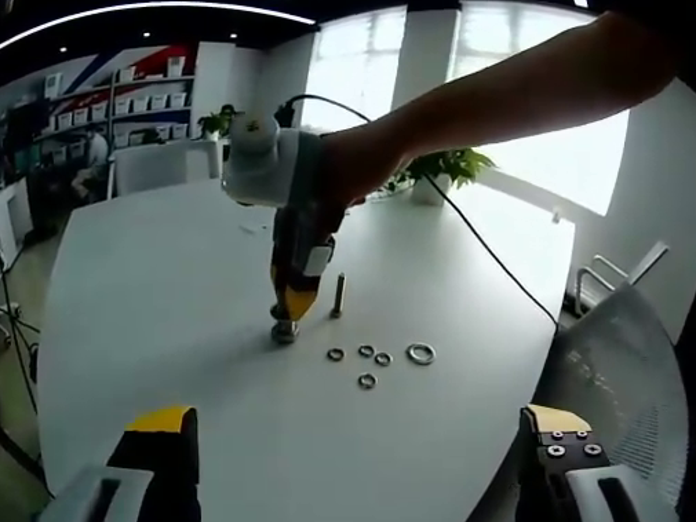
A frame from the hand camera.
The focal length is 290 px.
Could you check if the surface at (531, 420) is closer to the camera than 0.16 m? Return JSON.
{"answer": true}
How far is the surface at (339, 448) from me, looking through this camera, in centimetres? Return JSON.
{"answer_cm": 20.7}
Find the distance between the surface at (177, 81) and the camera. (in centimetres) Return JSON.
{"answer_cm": 343.9}
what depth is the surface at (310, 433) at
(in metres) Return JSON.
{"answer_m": 0.217}
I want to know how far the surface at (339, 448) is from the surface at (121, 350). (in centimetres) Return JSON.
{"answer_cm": 26.3}
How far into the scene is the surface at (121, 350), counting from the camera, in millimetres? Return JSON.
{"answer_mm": 249}
